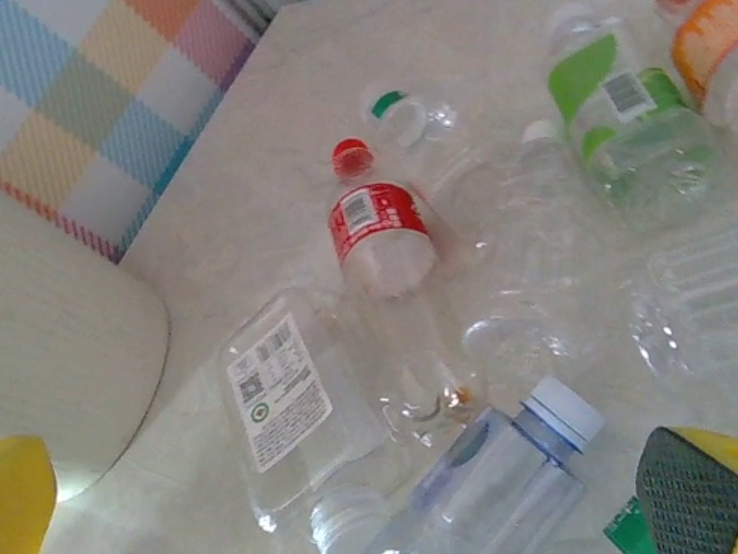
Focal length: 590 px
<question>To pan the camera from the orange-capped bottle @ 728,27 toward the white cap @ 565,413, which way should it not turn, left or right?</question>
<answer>Right.</answer>
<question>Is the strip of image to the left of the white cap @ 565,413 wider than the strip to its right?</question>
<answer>Yes.</answer>
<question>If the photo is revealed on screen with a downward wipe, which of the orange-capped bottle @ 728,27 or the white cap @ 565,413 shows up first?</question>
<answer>The orange-capped bottle.</answer>
